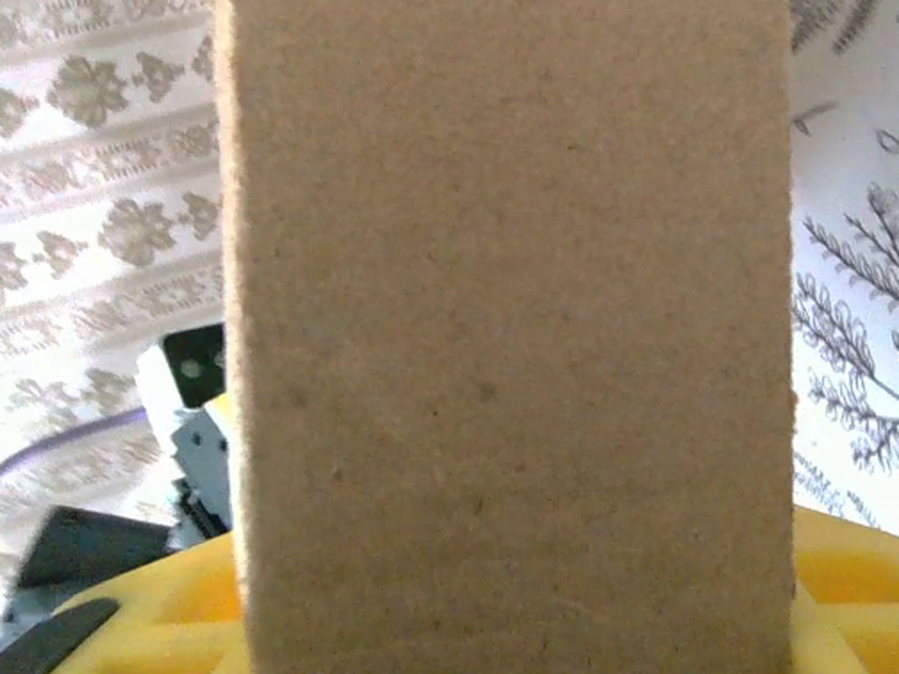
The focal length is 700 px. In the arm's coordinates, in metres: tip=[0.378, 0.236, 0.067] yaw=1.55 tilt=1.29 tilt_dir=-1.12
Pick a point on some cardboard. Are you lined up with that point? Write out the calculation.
Cardboard: pixel (503, 38)
Going straight down, the gripper lands at: (888, 397)
Error right in the image ≈ -0.013 m
Error up in the image ≈ 0.066 m
Image right, in the arm's axes = (cos(yaw), sin(yaw)) = (cos(1.55), sin(1.55)) = (0.021, 1.000)
Image up, in the arm's axes = (-sin(yaw), cos(yaw)) = (-1.000, 0.021)
Move = error right × image right + error up × image up = -0.013 × (0.021, 1.000) + 0.066 × (-1.000, 0.021) = (-0.066, -0.012) m
Target = tip + move = (0.378, 0.236) + (-0.066, -0.012) = (0.312, 0.224) m
Distance to move = √((-0.066)² + (-0.012)²) = 0.067 m
Lined up (within 0.02 m)? 0.067 ≥ 0.02, so no
